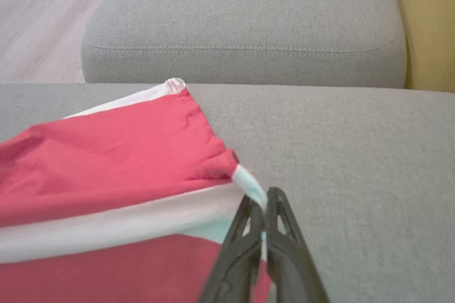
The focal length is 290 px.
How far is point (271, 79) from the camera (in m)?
0.455
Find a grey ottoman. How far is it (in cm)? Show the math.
Location: (263, 11)
Edge pixels: (100, 6), (398, 11)
Apparent size = √((398 - 100)² + (11 - 6)²) = 298 px
Physical size ≈ 51.1 cm
Distance from the camera = focal length · physical size / apparent size = 290 · 51.1 / 298 = 49.7 cm
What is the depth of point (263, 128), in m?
0.297
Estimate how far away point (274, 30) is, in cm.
44.2
